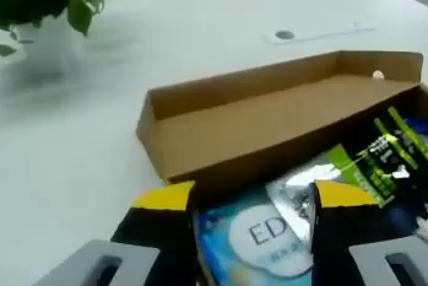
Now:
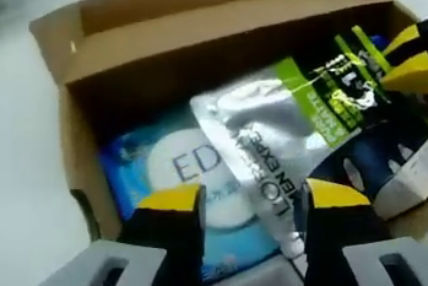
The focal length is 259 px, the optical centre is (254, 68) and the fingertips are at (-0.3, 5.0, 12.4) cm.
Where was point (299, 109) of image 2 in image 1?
[347, 185]
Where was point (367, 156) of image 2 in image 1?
[398, 216]
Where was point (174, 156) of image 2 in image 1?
[250, 226]
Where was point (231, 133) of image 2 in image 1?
[295, 206]
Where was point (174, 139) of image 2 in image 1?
[250, 213]
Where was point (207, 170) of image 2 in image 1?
[276, 235]
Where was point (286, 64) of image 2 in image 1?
[336, 150]
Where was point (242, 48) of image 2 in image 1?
[301, 139]
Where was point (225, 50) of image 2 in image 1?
[289, 142]
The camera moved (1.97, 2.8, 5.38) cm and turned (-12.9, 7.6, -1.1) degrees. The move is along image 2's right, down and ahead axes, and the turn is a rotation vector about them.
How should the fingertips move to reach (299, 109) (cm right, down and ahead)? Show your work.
Same point in image 1: (347, 185)
Lens distortion: too large to triangulate
Depth by eye ~ 17.3 cm
Right of the camera = (x - centre x) * depth / focal length = (299 - 254) * 17.3 / 259 = 3.0 cm
Down from the camera = (y - centre y) * depth / focal length = (109 - 68) * 17.3 / 259 = 2.7 cm
From the fingertips = (right, down, depth) - fingertips = (3.0, 2.7, 17.3) - (-0.3, 5.0, 12.4) = (3.3, -2.3, 4.9) cm
Between the fingers? no
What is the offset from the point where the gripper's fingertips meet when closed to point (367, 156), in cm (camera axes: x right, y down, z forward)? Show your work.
Same point in image 1: (398, 216)
Lens distortion: too large to triangulate
Depth by eye ~ 15.6 cm
Right of the camera ~ 7.6 cm
Down from the camera ~ 5.9 cm
From the fingertips = (right, down, depth) - fingertips = (7.6, 5.9, 15.6) - (-0.3, 5.0, 12.4) = (7.9, 0.9, 3.2) cm
Between the fingers? no
